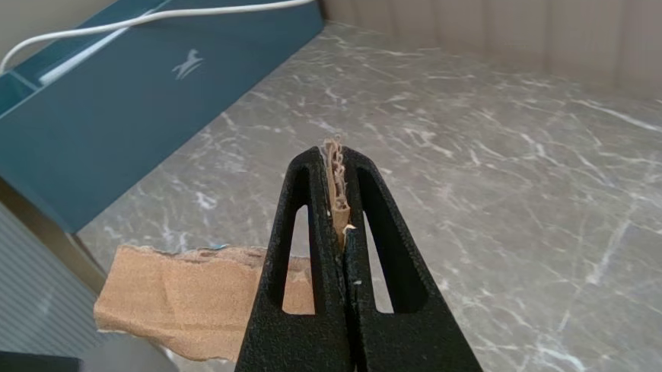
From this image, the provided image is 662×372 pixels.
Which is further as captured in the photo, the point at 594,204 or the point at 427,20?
the point at 427,20

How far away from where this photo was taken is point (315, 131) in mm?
634

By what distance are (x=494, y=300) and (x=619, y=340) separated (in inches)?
3.50

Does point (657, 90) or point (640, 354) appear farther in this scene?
point (657, 90)

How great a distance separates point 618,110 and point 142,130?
55.4 cm

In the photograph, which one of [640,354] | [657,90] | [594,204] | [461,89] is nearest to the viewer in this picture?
[640,354]

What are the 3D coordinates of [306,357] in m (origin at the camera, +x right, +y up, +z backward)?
(-0.004, -0.026, -0.074)

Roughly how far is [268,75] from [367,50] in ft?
0.510

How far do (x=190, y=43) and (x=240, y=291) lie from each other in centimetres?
57.7

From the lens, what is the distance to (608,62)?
543 mm

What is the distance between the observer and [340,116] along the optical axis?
0.643 m

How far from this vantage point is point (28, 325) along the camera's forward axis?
2.766 feet

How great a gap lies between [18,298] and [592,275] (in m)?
0.862

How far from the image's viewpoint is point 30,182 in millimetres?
541

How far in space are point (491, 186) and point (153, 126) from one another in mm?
427

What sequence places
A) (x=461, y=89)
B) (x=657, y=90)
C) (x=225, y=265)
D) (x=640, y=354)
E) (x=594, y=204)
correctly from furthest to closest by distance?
(x=461, y=89) > (x=657, y=90) > (x=594, y=204) > (x=640, y=354) > (x=225, y=265)

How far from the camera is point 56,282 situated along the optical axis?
85.5 centimetres

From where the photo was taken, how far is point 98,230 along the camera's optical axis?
1.970 ft

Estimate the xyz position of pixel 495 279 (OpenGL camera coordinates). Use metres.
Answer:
(0.138, -0.079, -0.433)

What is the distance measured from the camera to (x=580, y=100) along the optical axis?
1.832 ft

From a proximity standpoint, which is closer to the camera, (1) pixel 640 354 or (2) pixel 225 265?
(2) pixel 225 265

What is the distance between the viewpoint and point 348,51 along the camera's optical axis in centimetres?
75.2

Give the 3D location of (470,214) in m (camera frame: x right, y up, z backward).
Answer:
(0.132, -0.027, -0.487)
